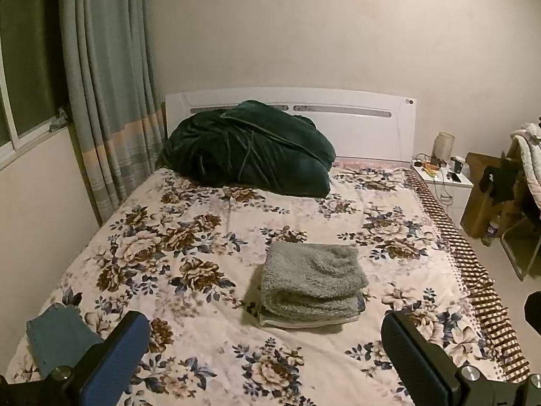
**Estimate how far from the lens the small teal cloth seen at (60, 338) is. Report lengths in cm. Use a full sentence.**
In this image, the depth of the small teal cloth seen at (60, 338) is roughly 51.2 cm.

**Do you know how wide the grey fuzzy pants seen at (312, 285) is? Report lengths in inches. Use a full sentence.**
Width-wise, the grey fuzzy pants seen at (312, 285) comes in at 9.0 in.

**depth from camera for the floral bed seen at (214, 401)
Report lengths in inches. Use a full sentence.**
The floral bed seen at (214, 401) sits 19.2 in from the camera.

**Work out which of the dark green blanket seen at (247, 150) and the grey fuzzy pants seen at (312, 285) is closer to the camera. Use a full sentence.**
Between the grey fuzzy pants seen at (312, 285) and the dark green blanket seen at (247, 150), the nearer to the camera turns out to be the grey fuzzy pants.

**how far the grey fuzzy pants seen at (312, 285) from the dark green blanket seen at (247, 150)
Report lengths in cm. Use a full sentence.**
Between the grey fuzzy pants seen at (312, 285) and the dark green blanket seen at (247, 150), the distance is 71.5 cm.

